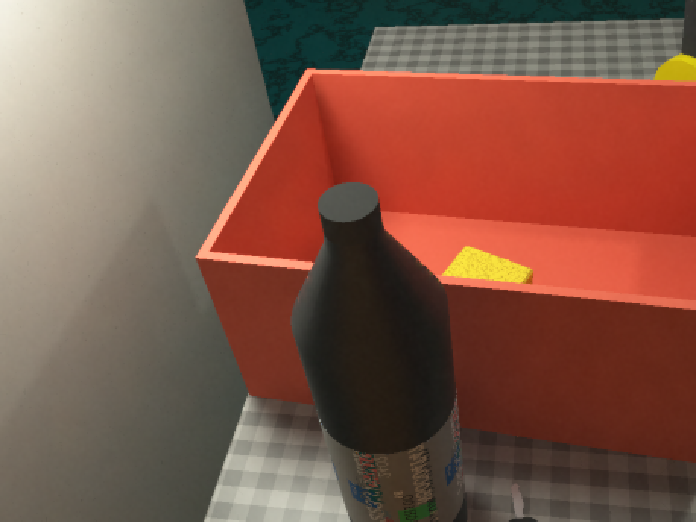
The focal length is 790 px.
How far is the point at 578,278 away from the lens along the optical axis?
0.741m

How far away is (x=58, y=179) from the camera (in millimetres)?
756

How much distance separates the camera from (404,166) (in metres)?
0.800

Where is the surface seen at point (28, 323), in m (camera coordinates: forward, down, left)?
(0.719, 0.056, 0.284)

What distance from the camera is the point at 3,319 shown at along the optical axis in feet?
2.254

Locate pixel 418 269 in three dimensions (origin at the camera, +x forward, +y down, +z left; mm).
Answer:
(420, 4, -38)

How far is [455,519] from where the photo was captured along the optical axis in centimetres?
55.0

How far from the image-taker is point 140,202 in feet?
2.971

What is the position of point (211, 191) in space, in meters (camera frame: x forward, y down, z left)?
(1.093, -0.094, 0.185)

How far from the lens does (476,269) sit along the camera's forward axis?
717 millimetres

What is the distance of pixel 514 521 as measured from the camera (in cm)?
57.9

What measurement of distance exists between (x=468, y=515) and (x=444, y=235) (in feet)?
1.012

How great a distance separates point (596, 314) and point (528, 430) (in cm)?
15.1

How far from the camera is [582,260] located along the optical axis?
757mm

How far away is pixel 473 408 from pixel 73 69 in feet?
1.621
